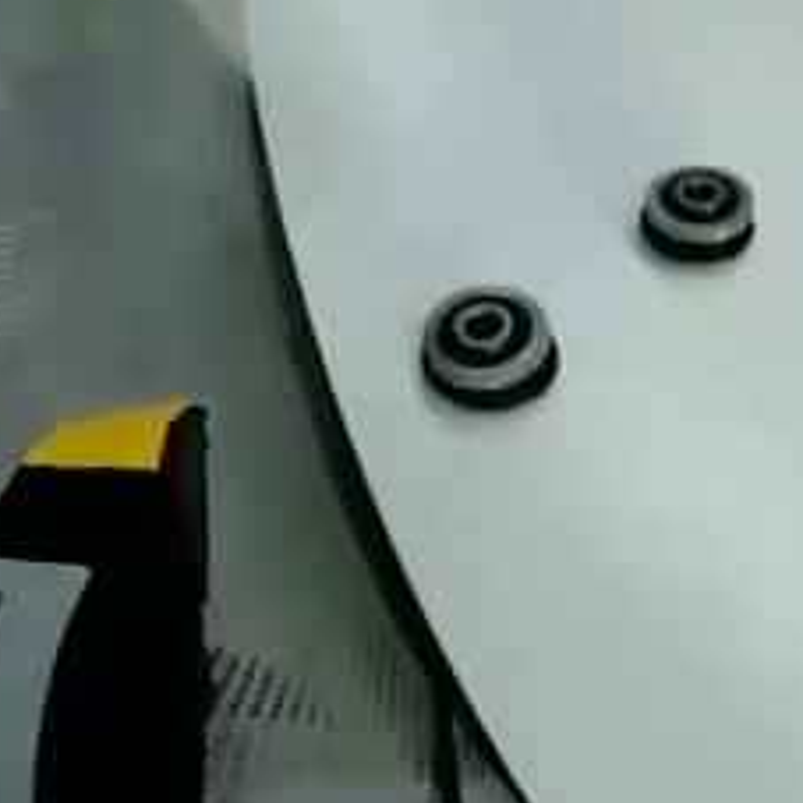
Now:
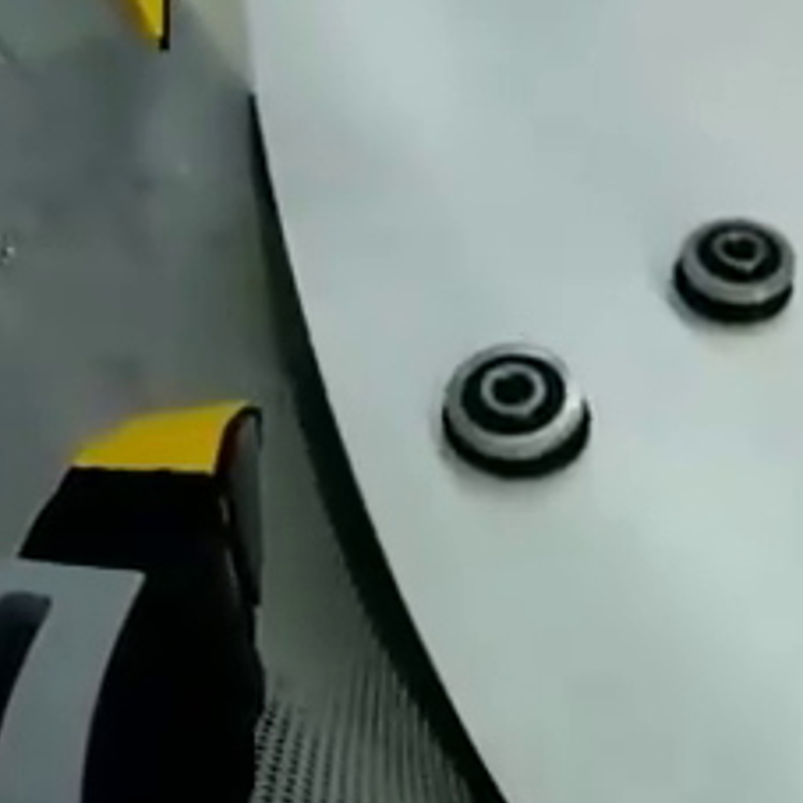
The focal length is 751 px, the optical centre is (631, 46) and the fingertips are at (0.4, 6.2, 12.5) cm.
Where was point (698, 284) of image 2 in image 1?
[662, 227]
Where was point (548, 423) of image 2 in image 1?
[517, 355]
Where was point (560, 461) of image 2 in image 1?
[530, 392]
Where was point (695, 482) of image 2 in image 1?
[659, 412]
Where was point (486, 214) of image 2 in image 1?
[464, 173]
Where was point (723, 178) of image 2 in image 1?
[690, 131]
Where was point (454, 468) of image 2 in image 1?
[431, 402]
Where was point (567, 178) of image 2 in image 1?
[540, 137]
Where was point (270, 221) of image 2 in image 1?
[269, 203]
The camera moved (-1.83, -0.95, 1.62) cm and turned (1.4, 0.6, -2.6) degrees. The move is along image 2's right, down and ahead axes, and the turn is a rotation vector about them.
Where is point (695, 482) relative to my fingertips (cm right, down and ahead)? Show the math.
Same point in image 1: (659, 412)
Lens distortion: too large to triangulate
Depth by eye: about 19.8 cm
Right of the camera: about 1.9 cm
Down from the camera: about 13.1 cm
Offset = (right, down, depth) - fingertips = (1.9, 13.1, 19.8) - (0.4, 6.2, 12.5) = (1.5, 6.9, 7.3) cm
Would closing now pinch that exact spot? no
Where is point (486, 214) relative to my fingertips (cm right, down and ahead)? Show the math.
Same point in image 1: (464, 173)
Lens distortion: small
Without the rotation = (464, 173) rotated by (-1.4, -0.6, 2.6) degrees = (449, 184)
Disparity in x = 449 - 486 = -37 px
Pixels from centre = 449 - 631 = -182 px
Depth = (focal length * move right - pixels from centre * move ahead) / disparity = (751 * (-1.83) - (-182) * 1.62) / (-37) = (-1374.33 - (-294.84)) / (-37) = -1079.49 / (-37) = 29.2 cm
Right of the camera: about -5.8 cm
Down from the camera: about 6.7 cm
Offset = (right, down, depth) - fingertips = (-5.8, 6.7, 29.2) - (0.4, 6.2, 12.5) = (-6.2, 0.5, 16.7) cm
Would closing now pinch that exact spot? no
